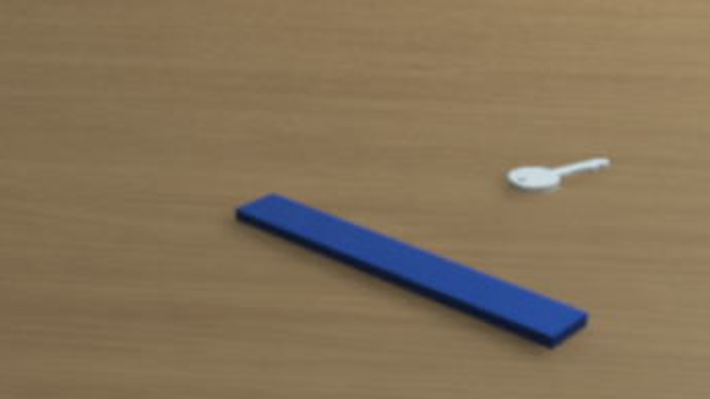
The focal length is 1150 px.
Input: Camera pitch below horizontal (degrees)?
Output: 24
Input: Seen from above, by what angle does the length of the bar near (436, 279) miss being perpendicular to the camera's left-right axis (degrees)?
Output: 46
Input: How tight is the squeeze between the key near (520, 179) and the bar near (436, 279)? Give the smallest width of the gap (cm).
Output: 7.4
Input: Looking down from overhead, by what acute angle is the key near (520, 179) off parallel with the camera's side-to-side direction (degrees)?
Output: 27
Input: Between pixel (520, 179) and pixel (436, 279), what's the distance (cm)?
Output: 10.0
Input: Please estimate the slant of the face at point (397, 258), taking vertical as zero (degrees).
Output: 90
